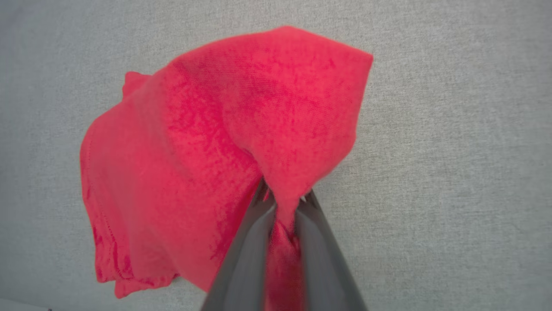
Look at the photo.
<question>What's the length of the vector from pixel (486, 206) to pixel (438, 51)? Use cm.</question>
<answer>11.3cm.</answer>
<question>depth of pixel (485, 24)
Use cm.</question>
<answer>15.0cm.</answer>
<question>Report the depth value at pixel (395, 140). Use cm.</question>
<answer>14.9cm.</answer>
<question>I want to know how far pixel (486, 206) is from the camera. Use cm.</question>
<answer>13.2cm.</answer>
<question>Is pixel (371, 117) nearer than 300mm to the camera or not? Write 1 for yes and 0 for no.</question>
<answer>1</answer>
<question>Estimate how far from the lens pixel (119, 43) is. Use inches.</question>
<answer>8.4in.</answer>
